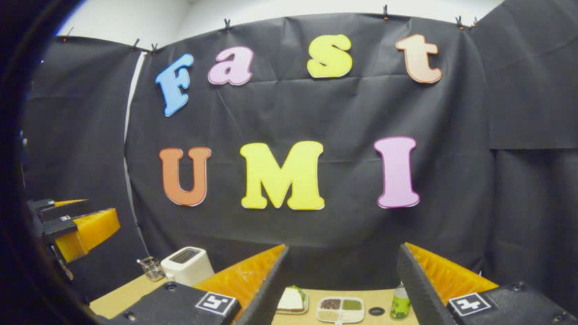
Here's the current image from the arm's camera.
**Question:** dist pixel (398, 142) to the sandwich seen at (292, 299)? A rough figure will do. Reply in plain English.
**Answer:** They're about 30 in apart.

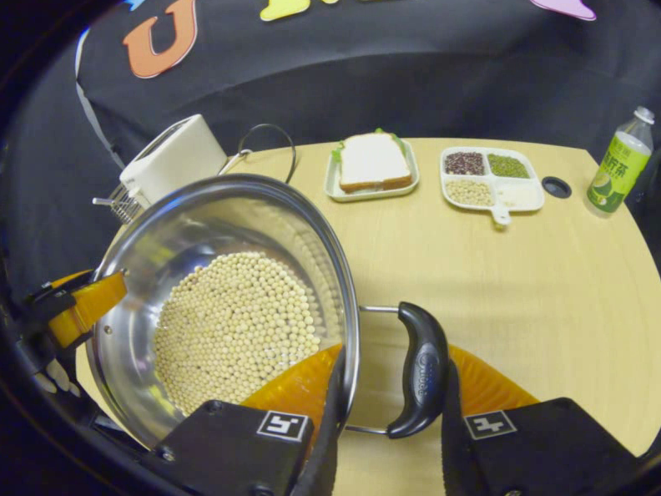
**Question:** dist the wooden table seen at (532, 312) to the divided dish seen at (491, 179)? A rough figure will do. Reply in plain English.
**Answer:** They're about 9 in apart.

